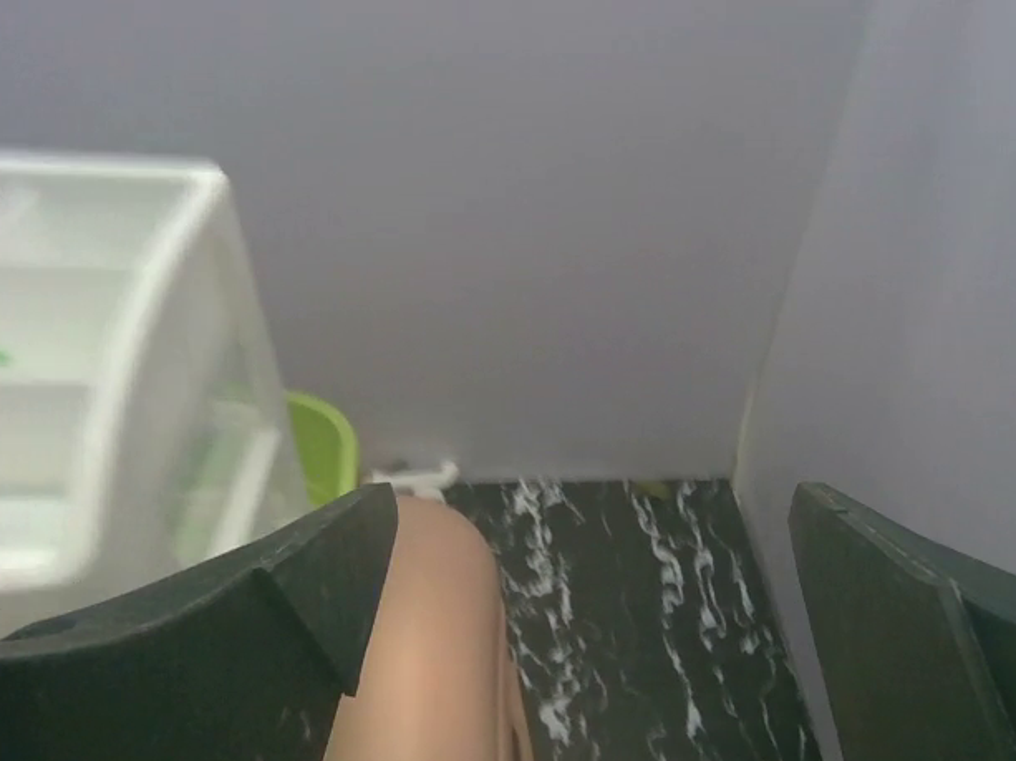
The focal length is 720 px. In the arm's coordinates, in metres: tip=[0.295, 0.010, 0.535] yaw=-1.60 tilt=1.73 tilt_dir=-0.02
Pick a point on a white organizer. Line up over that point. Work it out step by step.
White organizer: at (98, 465)
Where the gripper would land: below the image
Offset right in the image ≈ -0.133 m
Offset up in the image ≈ 0.040 m
Image right, in the arm's axes = (cos(yaw), sin(yaw)) = (cos(-1.60), sin(-1.60)) = (-0.029, -1.000)
Image up, in the arm's axes = (-sin(yaw), cos(yaw)) = (1.000, -0.029)
Move = offset right × image right + offset up × image up = -0.133 × (-0.029, -1.000) + 0.040 × (1.000, -0.029) = (0.044, 0.132) m
Target = tip + move = (0.295, 0.010) + (0.044, 0.132) = (0.339, 0.142) m
Distance to move = √(0.044² + 0.132²) = 0.139 m
Lined up already (within 0.02 m)? 0.139 ≥ 0.02, so no
